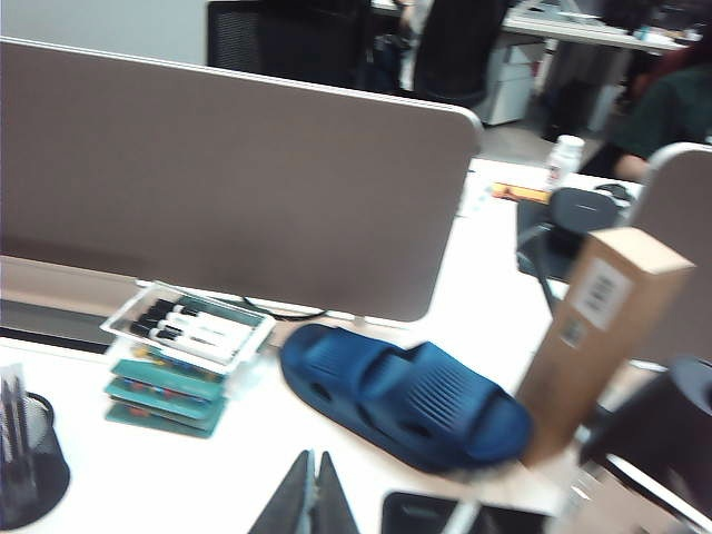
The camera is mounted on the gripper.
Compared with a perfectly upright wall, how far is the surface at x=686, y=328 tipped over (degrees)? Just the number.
1

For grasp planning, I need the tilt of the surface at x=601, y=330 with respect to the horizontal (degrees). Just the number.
89

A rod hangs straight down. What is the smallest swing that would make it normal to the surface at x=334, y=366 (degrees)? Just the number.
27

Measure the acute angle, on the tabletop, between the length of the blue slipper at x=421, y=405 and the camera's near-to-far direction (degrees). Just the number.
64

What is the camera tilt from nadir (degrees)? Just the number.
55

